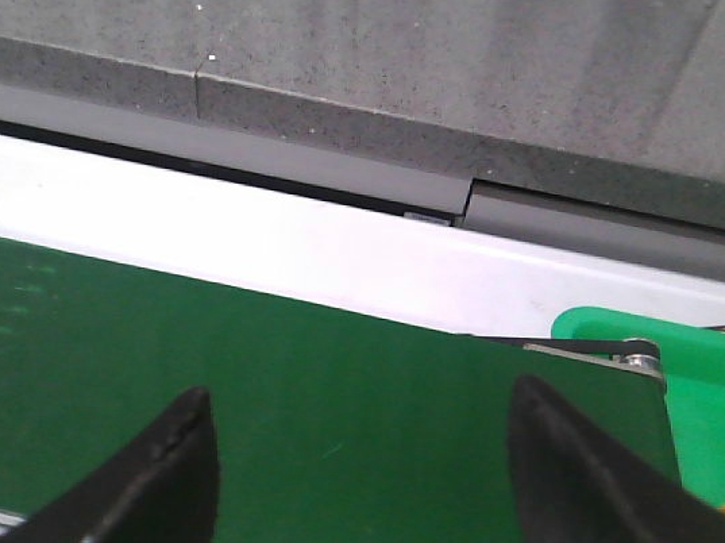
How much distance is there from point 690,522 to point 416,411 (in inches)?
10.41

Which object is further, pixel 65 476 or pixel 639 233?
pixel 639 233

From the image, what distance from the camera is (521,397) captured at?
10.4 centimetres

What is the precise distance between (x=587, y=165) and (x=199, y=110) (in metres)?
0.292

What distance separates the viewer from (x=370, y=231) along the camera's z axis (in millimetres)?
531

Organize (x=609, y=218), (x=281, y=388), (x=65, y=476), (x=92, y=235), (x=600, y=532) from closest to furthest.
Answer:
1. (x=600, y=532)
2. (x=65, y=476)
3. (x=281, y=388)
4. (x=92, y=235)
5. (x=609, y=218)

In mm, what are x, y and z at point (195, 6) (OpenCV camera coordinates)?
(-142, -224, 558)

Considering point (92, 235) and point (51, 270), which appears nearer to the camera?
point (51, 270)

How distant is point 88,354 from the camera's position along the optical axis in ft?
1.087

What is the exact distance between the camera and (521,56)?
0.582 m

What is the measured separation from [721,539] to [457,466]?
0.254 meters

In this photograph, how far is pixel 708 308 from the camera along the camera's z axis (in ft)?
1.715

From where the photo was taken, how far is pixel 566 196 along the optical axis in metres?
0.542

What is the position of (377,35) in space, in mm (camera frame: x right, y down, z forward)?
(13, -203, 568)

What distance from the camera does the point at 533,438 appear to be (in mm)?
96

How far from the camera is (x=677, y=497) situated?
0.078 m

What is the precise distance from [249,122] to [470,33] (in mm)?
233

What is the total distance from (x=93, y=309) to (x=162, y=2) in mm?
320

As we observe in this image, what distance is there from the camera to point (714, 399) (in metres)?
0.453

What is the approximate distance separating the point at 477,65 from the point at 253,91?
19.6cm

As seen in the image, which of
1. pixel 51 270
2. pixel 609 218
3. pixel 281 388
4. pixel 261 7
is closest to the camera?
pixel 281 388

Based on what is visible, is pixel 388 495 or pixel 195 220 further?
pixel 195 220

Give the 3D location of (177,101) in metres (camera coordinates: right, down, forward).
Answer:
(-0.139, -0.128, 0.498)
